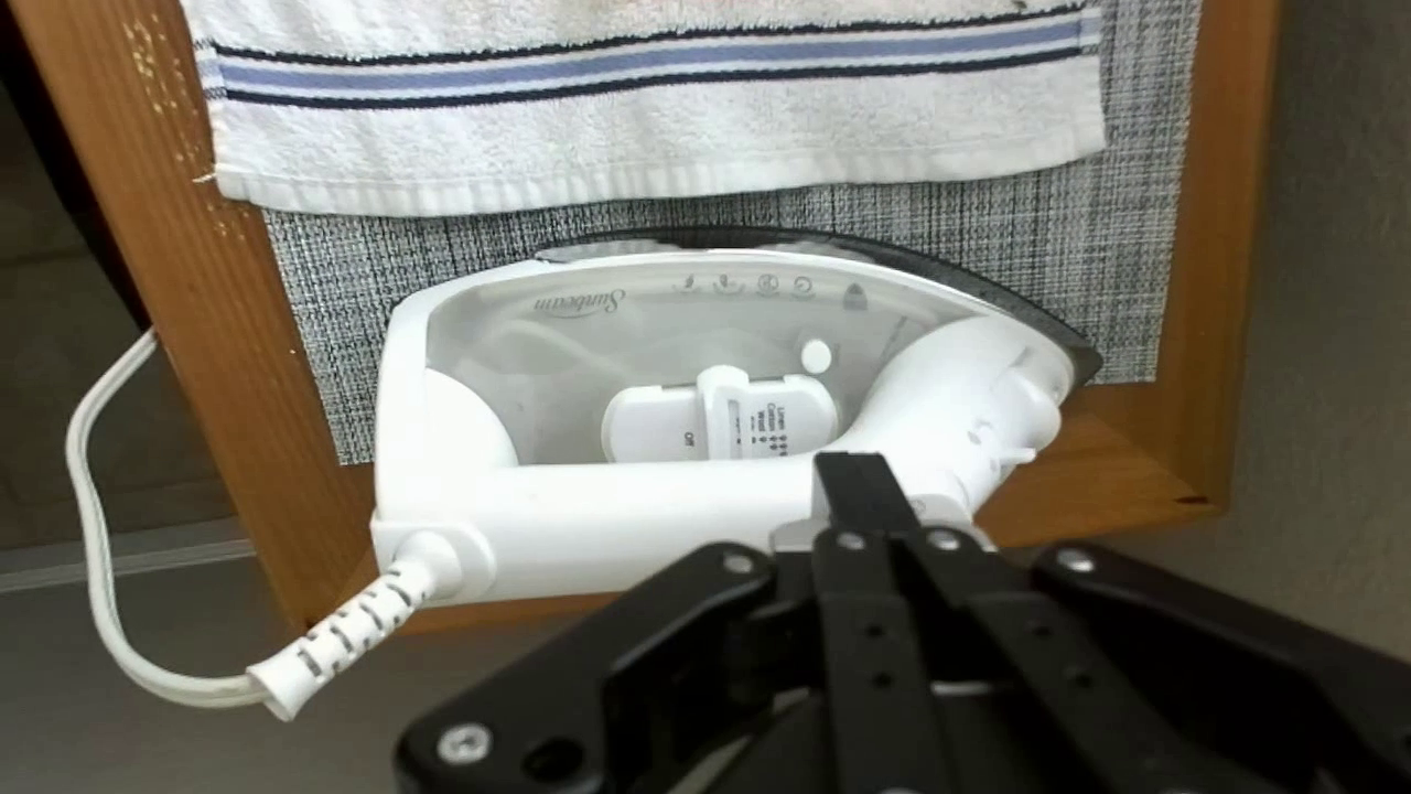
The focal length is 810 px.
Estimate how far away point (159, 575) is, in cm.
100.1
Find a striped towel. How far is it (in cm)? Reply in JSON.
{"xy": [404, 106], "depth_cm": 27.2}
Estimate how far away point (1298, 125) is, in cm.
35.8
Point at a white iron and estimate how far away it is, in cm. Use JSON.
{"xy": [624, 382], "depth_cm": 26.2}
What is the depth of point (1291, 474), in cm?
40.3
